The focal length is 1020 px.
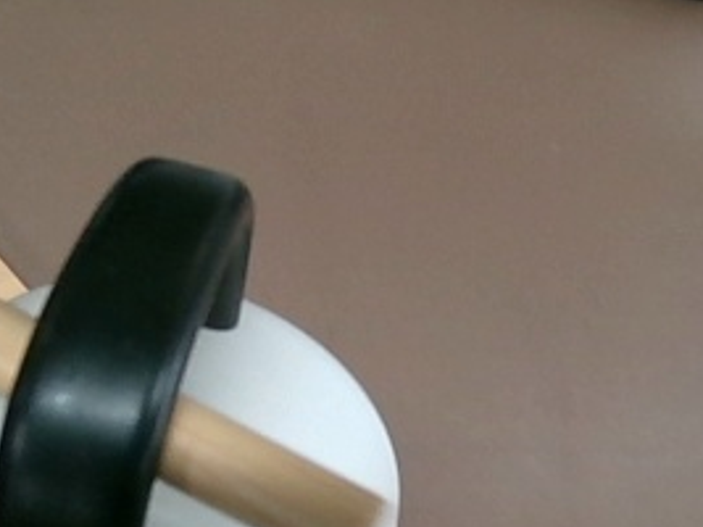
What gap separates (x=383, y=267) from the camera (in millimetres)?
492

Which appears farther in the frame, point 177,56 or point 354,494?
point 177,56

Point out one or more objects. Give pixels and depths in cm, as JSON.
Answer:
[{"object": "wooden peg", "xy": [264, 480], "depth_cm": 10.7}]

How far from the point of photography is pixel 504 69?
547 millimetres

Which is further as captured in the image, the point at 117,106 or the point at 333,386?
the point at 117,106

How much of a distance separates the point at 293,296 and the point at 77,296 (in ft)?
1.194

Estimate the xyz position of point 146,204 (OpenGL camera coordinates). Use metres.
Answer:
(-0.024, 0.007, -0.121)

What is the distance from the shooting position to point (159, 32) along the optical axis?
487 mm

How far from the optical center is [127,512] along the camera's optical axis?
104mm

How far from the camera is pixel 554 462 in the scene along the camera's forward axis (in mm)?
494

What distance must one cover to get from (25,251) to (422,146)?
19.7 centimetres

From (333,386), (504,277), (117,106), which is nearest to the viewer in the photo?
(333,386)

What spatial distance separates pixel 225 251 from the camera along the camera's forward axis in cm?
12.1

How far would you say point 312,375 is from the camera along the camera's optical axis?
15.7cm

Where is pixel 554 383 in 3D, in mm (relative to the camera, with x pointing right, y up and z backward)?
(102, -61, -506)

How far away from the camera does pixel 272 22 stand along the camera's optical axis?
50.8 cm

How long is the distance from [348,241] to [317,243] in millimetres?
16

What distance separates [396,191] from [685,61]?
21.0 cm
